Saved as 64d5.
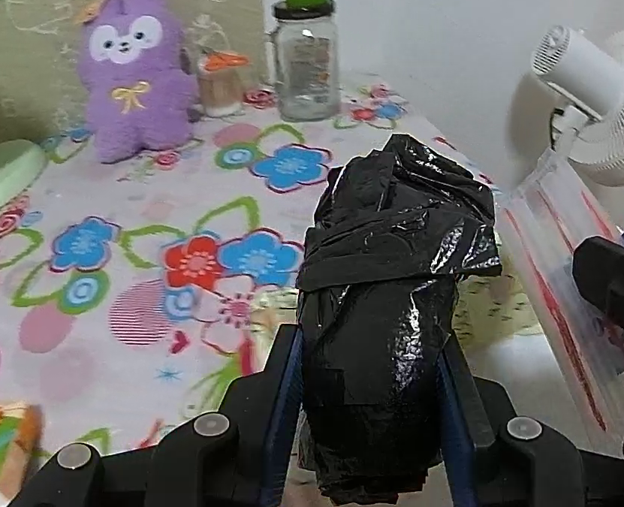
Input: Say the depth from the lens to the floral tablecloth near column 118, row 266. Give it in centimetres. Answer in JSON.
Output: {"estimate_cm": 37}
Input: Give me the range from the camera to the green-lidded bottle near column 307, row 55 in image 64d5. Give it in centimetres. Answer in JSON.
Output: {"estimate_cm": 50}
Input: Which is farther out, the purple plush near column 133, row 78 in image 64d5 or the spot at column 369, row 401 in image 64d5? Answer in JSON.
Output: {"estimate": "purple plush near column 133, row 78 in image 64d5"}
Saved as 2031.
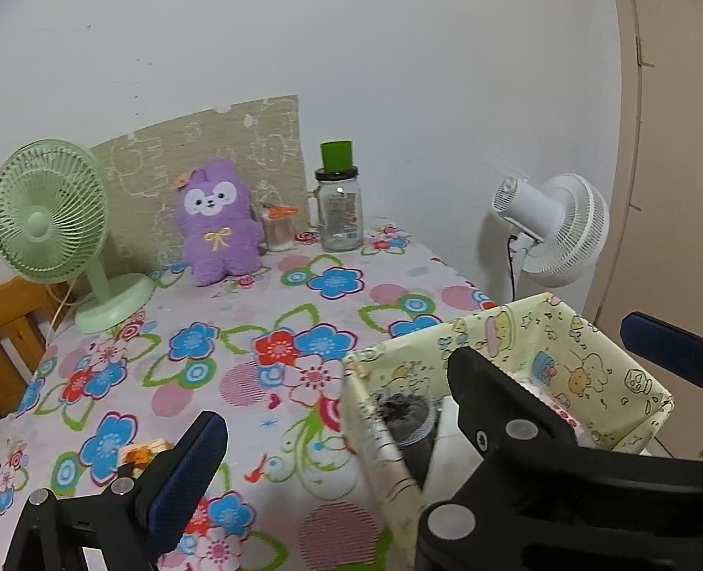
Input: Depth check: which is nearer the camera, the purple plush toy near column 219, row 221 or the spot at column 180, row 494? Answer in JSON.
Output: {"estimate": "spot at column 180, row 494"}
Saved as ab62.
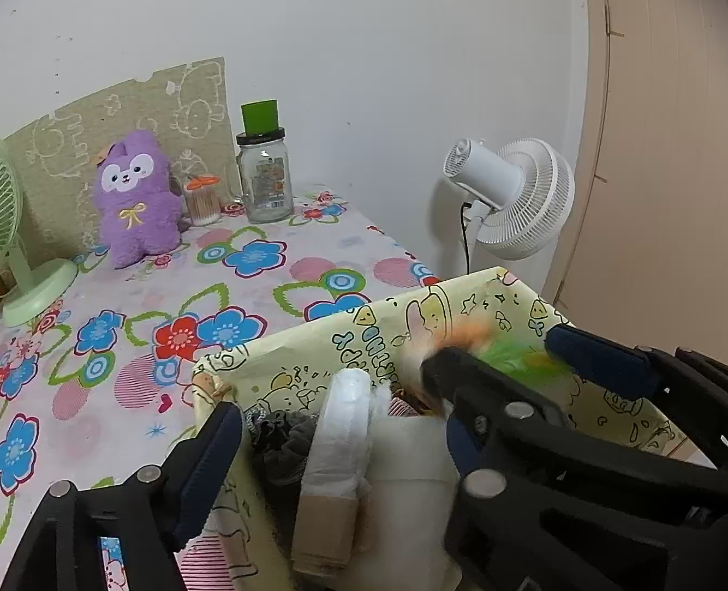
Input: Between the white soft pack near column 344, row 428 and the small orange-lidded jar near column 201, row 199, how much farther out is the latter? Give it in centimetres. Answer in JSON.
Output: {"estimate_cm": 35}
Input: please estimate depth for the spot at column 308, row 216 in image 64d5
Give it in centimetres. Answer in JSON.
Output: {"estimate_cm": 41}
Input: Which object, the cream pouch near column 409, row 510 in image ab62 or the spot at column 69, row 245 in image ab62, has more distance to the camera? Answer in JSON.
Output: {"estimate": "spot at column 69, row 245 in image ab62"}
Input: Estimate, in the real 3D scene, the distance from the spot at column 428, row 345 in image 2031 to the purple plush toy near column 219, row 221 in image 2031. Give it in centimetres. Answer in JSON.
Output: {"estimate_cm": 42}
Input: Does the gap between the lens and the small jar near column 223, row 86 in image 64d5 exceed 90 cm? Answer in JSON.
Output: {"estimate": false}
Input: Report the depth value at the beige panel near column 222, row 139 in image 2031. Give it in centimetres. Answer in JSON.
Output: {"estimate_cm": 57}
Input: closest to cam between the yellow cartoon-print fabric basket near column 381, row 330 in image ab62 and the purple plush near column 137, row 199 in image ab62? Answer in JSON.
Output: {"estimate": "yellow cartoon-print fabric basket"}
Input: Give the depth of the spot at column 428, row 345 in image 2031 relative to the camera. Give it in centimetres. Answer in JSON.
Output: {"estimate_cm": 23}
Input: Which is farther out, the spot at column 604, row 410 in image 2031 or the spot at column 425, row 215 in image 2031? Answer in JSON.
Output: {"estimate": "spot at column 425, row 215 in image 2031"}
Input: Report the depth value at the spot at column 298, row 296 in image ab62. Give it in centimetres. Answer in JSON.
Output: {"estimate_cm": 35}
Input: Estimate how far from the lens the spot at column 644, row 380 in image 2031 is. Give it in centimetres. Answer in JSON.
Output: {"estimate_cm": 17}
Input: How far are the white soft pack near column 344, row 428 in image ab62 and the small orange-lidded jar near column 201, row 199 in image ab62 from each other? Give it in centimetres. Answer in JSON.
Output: {"estimate_cm": 48}
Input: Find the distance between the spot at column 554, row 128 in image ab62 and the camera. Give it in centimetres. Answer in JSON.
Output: {"estimate_cm": 85}
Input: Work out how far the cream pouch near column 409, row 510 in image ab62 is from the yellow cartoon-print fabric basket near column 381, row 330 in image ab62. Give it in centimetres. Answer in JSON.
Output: {"estimate_cm": 10}
